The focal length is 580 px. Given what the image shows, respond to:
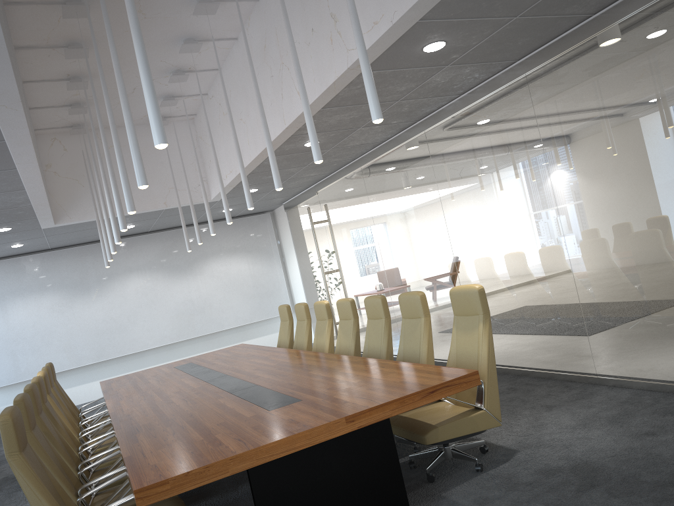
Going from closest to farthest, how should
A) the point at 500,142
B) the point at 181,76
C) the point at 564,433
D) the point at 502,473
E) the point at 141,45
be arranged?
the point at 141,45, the point at 502,473, the point at 564,433, the point at 500,142, the point at 181,76

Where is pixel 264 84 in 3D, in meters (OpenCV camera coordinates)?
(-0.88, -2.03, 7.06)

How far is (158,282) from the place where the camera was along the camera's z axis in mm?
12927

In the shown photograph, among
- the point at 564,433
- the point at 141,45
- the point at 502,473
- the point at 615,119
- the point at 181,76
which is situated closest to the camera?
the point at 141,45

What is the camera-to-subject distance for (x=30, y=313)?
1186cm

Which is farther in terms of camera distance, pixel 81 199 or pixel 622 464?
pixel 81 199

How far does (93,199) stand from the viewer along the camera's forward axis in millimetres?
9467

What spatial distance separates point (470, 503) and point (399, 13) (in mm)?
3540

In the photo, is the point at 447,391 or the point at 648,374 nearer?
the point at 447,391

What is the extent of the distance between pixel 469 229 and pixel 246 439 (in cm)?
478

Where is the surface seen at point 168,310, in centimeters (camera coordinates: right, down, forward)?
(-373, 128, 1294)

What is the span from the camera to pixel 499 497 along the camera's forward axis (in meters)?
4.04

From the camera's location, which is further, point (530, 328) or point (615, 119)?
point (530, 328)

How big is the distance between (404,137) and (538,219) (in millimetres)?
2690

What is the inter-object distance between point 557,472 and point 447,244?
164 inches

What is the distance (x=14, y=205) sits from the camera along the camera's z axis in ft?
24.8

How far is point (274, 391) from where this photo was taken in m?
4.96

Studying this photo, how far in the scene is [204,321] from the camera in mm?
13223

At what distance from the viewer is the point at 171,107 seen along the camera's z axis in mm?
9654

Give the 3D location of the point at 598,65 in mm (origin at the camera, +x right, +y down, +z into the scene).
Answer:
(2408, -1723, 5371)

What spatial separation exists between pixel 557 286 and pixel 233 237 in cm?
883

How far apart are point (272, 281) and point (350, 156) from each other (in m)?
5.33

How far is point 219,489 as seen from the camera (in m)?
5.54
